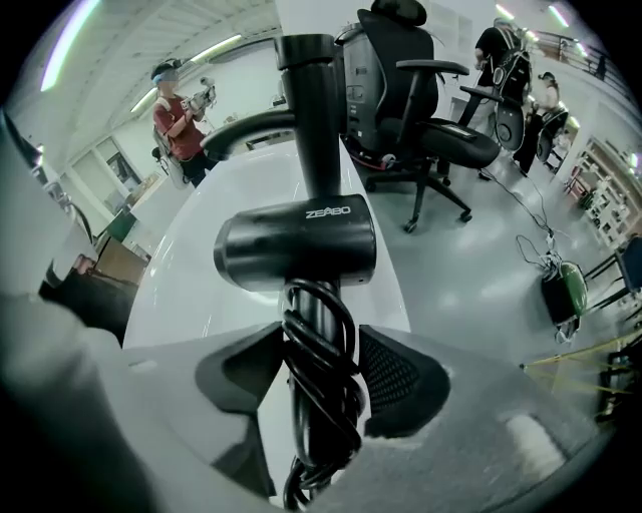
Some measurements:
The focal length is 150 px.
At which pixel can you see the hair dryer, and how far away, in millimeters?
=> column 297, row 246, 90 mm
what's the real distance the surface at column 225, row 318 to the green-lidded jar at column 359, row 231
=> Green-lidded jar not found.
